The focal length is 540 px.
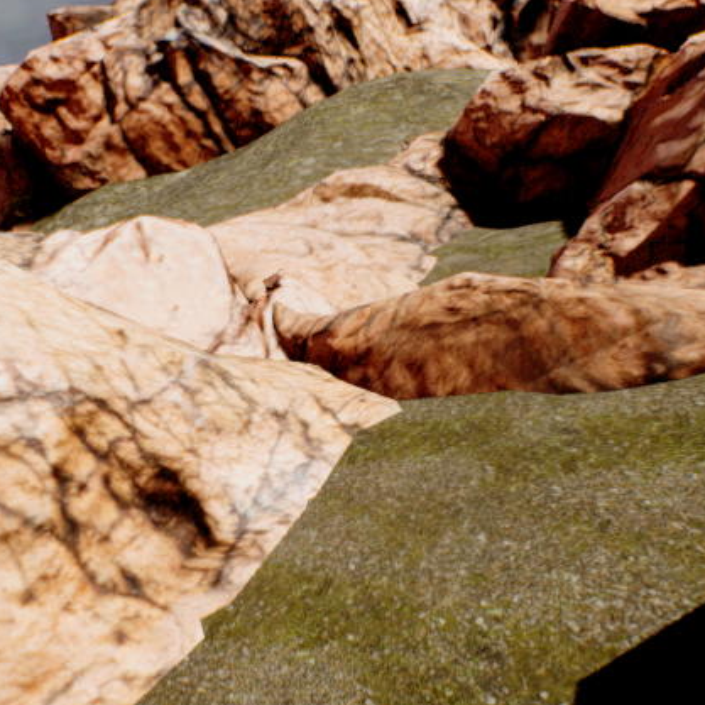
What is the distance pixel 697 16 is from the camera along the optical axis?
680 inches

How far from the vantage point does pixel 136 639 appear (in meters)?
5.39

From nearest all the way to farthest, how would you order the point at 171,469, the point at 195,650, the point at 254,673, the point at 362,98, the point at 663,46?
the point at 254,673 < the point at 195,650 < the point at 171,469 < the point at 663,46 < the point at 362,98

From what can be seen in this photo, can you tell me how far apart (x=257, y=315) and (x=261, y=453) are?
16.2 feet

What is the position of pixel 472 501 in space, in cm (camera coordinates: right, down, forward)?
(133, 169, 618)

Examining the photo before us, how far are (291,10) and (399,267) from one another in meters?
35.2

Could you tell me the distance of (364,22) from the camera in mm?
44683

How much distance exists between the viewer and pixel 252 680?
4915 mm

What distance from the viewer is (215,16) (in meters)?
41.2

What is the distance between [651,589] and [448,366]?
4657 millimetres

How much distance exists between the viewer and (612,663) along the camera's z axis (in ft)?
13.4

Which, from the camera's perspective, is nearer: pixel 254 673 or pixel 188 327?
pixel 254 673

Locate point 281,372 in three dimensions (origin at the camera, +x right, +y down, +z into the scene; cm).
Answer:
(-128, 37, 949)

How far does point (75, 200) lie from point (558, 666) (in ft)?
156

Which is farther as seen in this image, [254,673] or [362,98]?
[362,98]

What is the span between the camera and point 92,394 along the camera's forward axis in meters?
6.25

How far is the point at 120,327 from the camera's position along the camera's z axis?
25.1 ft

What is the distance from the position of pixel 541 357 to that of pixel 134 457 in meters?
5.71

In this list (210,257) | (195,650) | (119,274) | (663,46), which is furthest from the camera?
(663,46)

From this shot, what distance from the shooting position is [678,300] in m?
7.54

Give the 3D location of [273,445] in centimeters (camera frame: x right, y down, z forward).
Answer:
(-117, 135, 771)

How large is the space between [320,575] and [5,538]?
3196mm

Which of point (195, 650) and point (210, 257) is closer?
point (195, 650)
